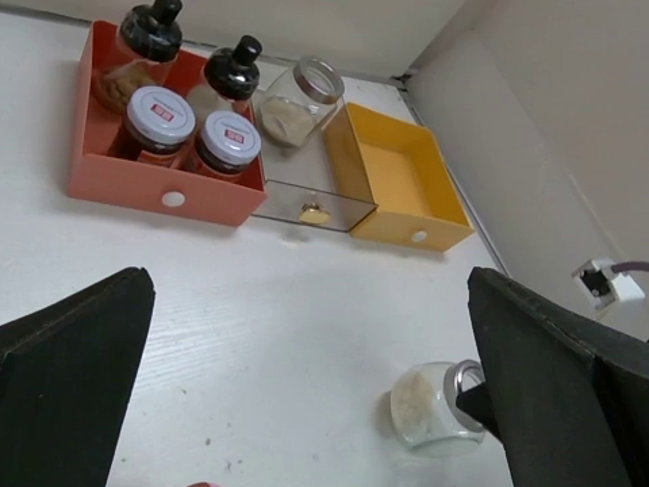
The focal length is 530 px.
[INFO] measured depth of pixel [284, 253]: 61.5 cm
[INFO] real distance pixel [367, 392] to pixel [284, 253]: 18.0 cm
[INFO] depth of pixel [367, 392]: 58.0 cm
